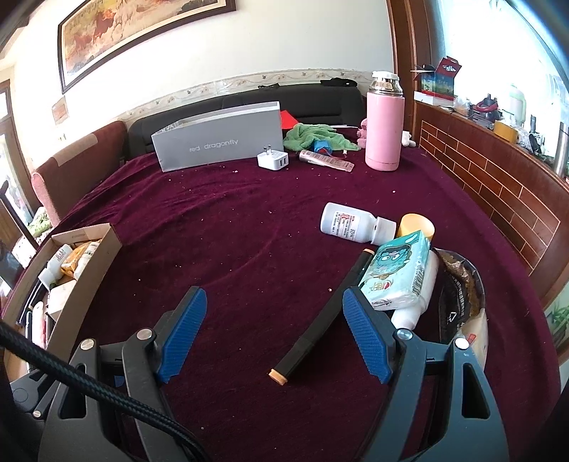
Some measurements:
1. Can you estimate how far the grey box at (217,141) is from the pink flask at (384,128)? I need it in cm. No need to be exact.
32 cm
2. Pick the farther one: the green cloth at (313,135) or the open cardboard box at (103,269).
the green cloth
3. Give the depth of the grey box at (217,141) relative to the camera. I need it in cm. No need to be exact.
41 cm
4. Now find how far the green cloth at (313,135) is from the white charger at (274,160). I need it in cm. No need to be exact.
16 cm
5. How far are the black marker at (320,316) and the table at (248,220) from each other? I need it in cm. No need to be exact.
16 cm
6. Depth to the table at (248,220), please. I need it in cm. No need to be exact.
28 cm
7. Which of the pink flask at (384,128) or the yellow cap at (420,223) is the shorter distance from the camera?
the yellow cap
